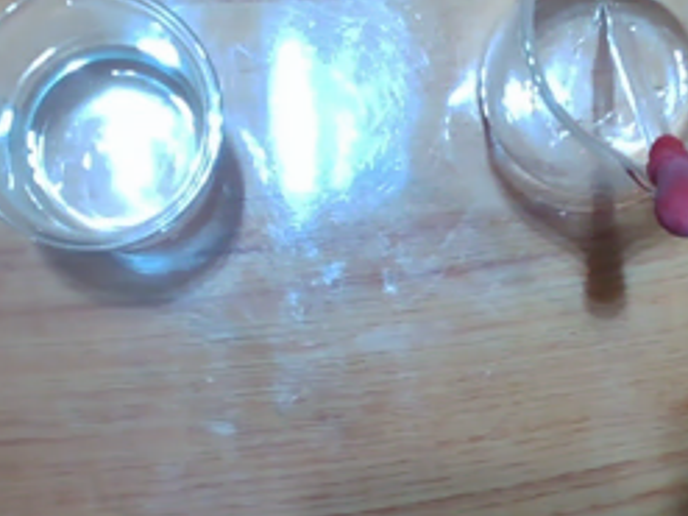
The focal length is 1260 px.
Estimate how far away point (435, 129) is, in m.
0.425
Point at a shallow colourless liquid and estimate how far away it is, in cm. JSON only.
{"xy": [619, 59], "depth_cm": 42.1}
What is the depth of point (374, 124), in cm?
42.5
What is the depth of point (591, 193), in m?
0.425
